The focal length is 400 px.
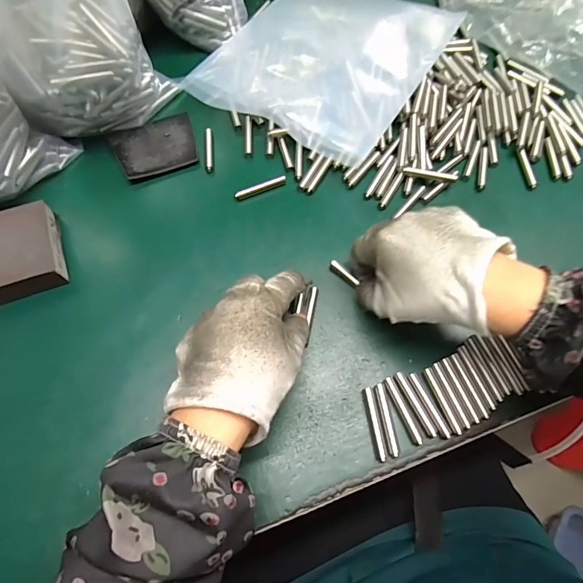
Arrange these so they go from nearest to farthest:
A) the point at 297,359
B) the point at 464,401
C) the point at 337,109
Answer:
the point at 297,359 → the point at 464,401 → the point at 337,109

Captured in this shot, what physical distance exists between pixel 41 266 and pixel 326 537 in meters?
0.427

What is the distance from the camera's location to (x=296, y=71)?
1.300 ft

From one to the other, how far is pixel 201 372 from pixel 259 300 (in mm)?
55

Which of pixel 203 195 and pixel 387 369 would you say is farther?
pixel 203 195

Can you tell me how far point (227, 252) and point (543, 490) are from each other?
101.8 centimetres

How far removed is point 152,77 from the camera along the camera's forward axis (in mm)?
385

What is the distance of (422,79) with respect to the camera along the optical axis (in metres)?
0.392

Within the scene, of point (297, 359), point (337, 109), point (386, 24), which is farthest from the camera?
point (386, 24)

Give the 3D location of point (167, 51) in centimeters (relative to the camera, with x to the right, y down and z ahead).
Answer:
(-13.9, -27.0, 44.3)

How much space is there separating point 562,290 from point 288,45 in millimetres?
360

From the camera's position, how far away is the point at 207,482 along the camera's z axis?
0.647 ft

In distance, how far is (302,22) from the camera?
42.7 cm

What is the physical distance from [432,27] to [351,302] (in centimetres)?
35.0

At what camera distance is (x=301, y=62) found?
0.401 meters

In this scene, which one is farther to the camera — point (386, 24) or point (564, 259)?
point (386, 24)

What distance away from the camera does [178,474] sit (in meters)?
0.194

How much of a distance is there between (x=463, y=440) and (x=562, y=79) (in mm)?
396

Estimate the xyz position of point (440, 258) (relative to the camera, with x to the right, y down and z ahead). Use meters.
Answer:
(0.090, -0.020, 0.236)

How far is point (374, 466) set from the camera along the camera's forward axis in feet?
0.890

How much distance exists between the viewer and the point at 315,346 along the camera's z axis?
307mm

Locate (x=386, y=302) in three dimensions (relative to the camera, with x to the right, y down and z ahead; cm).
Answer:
(6.4, 0.7, 26.6)

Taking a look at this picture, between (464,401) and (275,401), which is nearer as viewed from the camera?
(275,401)
